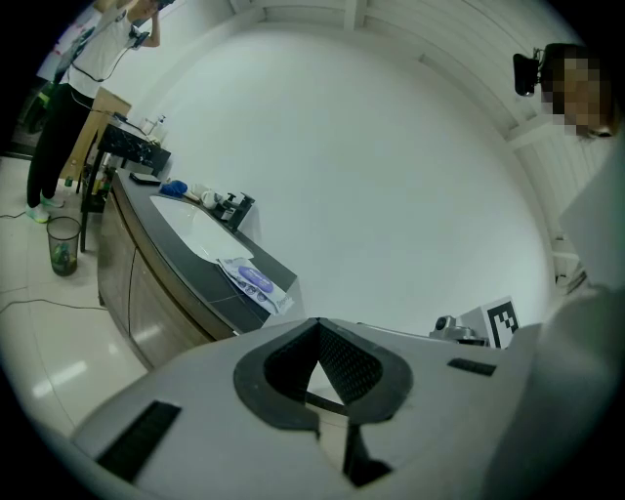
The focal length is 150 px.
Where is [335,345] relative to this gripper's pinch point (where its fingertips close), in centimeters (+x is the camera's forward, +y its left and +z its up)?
(-3.1, -0.5, -0.5)

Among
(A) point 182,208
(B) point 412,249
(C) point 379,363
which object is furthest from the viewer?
(B) point 412,249

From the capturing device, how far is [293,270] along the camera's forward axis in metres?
0.710

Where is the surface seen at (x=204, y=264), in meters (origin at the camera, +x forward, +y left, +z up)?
(0.322, 0.275, -0.037)

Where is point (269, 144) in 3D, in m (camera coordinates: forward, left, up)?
(0.672, 0.238, 0.564)

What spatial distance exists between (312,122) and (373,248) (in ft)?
2.439

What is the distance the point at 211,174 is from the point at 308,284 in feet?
2.721

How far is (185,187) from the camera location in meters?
0.534

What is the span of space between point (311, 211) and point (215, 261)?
468mm

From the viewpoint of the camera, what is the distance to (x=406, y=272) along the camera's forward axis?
66.6 centimetres

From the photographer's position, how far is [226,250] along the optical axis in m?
0.596

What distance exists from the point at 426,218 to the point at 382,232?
259mm

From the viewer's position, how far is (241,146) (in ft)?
2.232

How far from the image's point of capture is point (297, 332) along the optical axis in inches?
3.17

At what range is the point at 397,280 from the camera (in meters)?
0.673

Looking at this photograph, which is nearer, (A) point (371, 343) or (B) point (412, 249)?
(A) point (371, 343)

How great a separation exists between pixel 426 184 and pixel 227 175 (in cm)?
106.5

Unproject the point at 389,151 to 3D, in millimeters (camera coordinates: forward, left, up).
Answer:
(624, -385, 499)

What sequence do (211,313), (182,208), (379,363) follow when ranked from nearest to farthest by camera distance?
(379,363) < (211,313) < (182,208)

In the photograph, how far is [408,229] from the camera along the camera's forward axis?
649 millimetres

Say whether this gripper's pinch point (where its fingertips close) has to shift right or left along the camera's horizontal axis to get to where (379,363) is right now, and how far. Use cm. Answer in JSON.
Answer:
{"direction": "right", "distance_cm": 1.9}

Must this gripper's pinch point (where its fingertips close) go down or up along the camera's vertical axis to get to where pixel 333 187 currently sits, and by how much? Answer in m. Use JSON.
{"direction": "up", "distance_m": 0.352}

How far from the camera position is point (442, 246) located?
0.639 m

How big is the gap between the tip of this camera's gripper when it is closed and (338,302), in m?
0.641

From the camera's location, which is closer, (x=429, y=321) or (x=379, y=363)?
(x=379, y=363)

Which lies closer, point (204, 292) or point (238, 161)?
point (204, 292)

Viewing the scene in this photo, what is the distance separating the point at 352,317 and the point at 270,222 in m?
0.638
